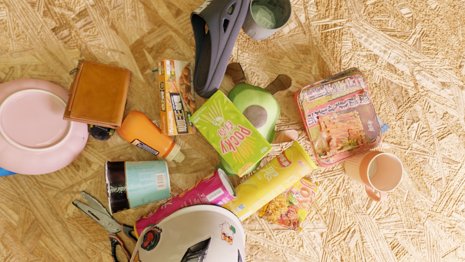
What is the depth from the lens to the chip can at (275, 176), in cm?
70.7
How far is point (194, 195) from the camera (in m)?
0.65
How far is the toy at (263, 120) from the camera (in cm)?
70.9
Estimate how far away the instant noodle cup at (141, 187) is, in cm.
68.1
